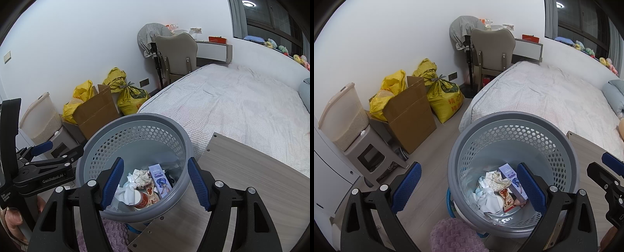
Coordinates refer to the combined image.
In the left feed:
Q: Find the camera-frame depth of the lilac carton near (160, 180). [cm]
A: 38.0 cm
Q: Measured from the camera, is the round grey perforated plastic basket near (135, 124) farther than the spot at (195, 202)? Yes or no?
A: yes
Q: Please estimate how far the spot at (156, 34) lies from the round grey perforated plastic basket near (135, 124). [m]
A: 1.249 m
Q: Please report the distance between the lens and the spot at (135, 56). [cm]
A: 126.8 cm
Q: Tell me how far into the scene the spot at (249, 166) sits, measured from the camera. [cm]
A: 19.0 cm
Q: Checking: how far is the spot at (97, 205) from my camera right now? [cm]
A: 6.1 cm
